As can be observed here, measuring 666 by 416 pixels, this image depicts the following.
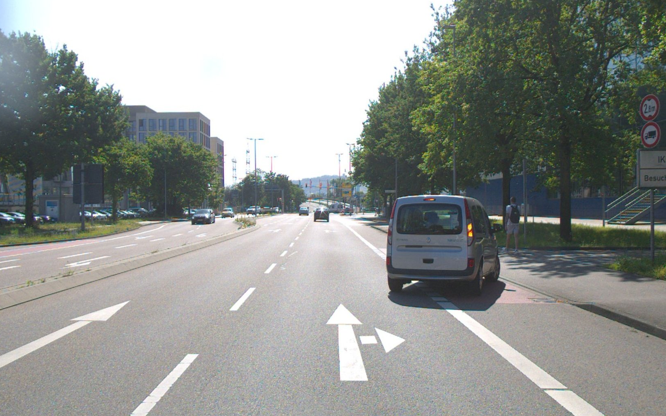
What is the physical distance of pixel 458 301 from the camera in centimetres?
1117

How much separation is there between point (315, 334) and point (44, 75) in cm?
4350

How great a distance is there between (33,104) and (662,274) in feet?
136

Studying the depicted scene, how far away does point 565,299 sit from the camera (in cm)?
1154

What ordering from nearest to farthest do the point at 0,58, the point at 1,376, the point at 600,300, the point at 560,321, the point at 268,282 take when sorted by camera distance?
1. the point at 1,376
2. the point at 560,321
3. the point at 600,300
4. the point at 268,282
5. the point at 0,58

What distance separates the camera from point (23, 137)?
143ft

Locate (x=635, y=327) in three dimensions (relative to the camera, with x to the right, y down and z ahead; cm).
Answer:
(404, 152, 879)

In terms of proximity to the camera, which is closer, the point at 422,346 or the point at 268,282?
the point at 422,346

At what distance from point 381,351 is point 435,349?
0.61m

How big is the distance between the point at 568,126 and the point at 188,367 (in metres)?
25.8

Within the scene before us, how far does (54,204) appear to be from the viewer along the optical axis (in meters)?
62.9

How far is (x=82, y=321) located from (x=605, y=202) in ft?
184

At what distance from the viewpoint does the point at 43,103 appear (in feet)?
147

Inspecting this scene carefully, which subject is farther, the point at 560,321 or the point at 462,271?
the point at 462,271

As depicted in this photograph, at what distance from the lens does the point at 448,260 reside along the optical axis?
462 inches

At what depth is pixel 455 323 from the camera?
8994 mm

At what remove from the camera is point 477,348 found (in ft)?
23.9

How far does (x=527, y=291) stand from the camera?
12.6m

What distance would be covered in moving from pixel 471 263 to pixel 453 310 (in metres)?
1.57

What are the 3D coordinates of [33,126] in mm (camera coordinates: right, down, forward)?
(-19864, -5161, 43775)

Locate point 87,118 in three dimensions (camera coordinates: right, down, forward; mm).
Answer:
(-17675, -6152, 47570)

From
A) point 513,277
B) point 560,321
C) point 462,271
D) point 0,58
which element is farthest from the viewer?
point 0,58
